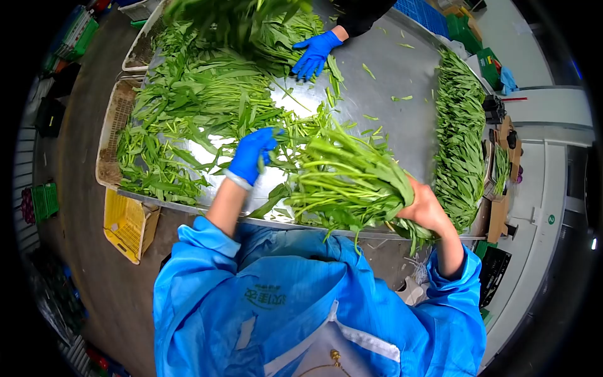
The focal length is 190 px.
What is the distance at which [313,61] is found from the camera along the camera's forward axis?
501 millimetres

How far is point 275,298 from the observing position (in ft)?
0.721

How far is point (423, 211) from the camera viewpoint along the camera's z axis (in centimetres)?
29.9

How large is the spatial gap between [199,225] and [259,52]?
48.3 cm

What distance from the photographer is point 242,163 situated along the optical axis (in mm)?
350

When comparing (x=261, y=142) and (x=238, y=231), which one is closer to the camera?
(x=261, y=142)

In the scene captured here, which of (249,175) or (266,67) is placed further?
(266,67)

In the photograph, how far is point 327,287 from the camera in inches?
9.58

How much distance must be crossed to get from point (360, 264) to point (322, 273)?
0.190m

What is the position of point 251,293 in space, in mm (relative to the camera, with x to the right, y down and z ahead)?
(-71, 137, 221)

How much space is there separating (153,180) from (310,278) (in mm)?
553

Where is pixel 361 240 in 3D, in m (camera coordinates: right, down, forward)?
(0.486, 0.441, 1.602)

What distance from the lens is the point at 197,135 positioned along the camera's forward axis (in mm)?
502

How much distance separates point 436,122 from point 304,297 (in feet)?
2.981

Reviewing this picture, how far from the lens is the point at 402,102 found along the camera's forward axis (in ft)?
2.133

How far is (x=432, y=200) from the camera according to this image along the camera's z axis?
29.7cm

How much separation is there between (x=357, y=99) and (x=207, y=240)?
62.5 cm

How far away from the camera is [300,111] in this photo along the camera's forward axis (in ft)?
1.875

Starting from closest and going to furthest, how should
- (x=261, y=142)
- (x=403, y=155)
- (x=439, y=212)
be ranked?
(x=439, y=212) → (x=261, y=142) → (x=403, y=155)

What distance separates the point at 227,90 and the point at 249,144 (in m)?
0.223

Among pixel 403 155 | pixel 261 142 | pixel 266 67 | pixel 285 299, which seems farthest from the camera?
pixel 403 155

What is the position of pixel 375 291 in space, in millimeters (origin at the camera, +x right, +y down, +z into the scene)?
(100, 146, 238)

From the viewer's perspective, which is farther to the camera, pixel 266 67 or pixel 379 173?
pixel 266 67
